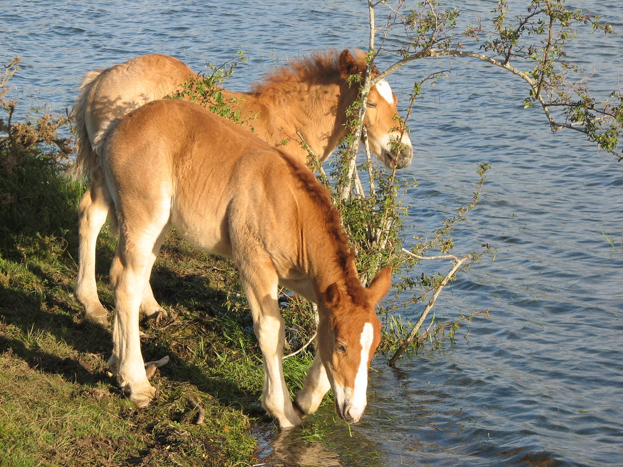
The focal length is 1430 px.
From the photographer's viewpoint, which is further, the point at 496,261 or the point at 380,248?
the point at 496,261

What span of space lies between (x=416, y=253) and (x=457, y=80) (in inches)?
682

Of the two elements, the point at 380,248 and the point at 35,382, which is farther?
the point at 380,248

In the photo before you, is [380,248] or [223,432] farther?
[380,248]

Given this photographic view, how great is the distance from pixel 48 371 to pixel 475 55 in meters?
4.42

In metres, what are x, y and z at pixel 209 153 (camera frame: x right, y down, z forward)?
(-0.79, -0.62, 11.09)

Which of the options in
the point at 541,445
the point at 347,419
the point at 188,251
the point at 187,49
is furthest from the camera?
the point at 187,49

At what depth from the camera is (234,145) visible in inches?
441

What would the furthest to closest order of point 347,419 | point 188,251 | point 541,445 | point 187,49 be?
1. point 187,49
2. point 188,251
3. point 541,445
4. point 347,419

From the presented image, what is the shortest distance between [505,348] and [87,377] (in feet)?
17.1

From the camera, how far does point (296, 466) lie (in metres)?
10.2

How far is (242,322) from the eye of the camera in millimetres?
13828

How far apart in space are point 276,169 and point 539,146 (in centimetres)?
1472

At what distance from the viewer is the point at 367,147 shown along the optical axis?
15047mm

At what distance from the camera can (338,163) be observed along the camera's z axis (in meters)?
13.3

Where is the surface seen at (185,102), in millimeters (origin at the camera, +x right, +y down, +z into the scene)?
(-1026, -1067, 11687)

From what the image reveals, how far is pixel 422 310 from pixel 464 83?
48.1 ft

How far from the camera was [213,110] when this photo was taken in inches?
514

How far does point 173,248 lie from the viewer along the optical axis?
16.3 meters

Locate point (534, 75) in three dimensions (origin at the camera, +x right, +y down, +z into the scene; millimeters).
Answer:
(1793, -1271, 11508)

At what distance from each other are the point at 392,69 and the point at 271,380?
353 centimetres

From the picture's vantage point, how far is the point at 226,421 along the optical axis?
10836mm

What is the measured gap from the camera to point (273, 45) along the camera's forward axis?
109 ft
